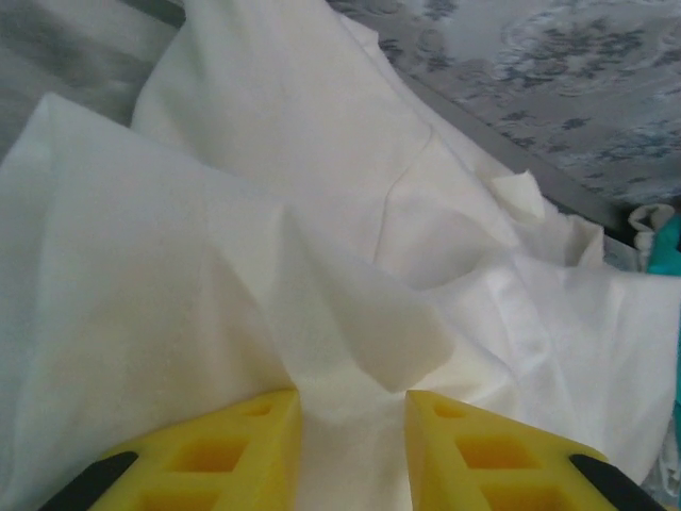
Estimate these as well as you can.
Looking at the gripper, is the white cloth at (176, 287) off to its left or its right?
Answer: Left.
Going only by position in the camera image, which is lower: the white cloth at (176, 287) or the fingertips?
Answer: The fingertips.
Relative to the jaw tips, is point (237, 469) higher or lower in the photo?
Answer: Lower.
